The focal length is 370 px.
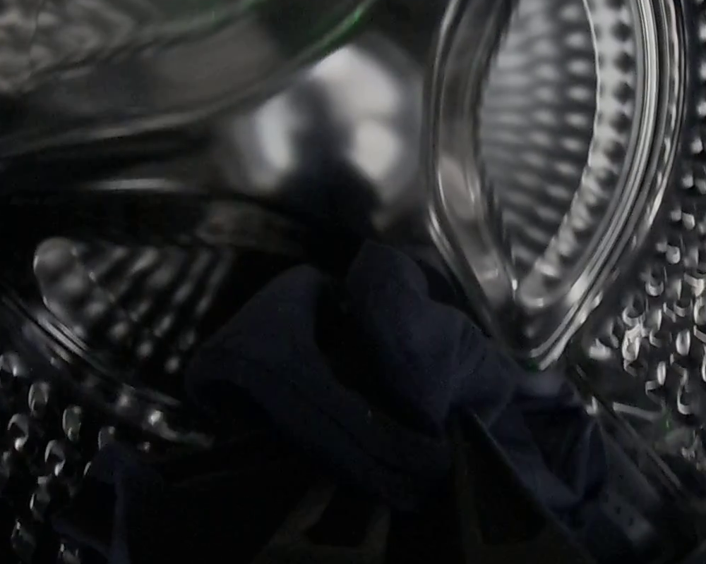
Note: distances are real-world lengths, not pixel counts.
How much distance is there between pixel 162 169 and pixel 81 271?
0.293 feet

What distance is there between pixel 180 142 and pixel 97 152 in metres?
0.049

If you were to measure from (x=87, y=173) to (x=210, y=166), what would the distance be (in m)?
0.072

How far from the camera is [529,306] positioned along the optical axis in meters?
0.264

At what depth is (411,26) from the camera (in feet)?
0.456

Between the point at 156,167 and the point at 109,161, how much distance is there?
2.8 cm

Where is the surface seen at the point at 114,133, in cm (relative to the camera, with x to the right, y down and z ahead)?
(-12.4, -6.9, 16.2)

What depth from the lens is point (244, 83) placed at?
0.149 meters

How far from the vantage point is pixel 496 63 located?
0.153m

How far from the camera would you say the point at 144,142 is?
0.165 meters

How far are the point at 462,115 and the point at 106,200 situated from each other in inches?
7.64

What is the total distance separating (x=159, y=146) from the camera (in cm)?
16.7

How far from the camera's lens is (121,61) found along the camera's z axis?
145 millimetres

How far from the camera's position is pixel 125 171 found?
17.2 centimetres

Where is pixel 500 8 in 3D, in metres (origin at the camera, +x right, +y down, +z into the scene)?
(0.071, -0.137, 0.141)

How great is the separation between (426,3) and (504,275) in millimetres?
174

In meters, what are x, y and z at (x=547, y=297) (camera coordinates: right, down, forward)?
(0.150, 0.016, 0.262)

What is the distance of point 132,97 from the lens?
0.154 m
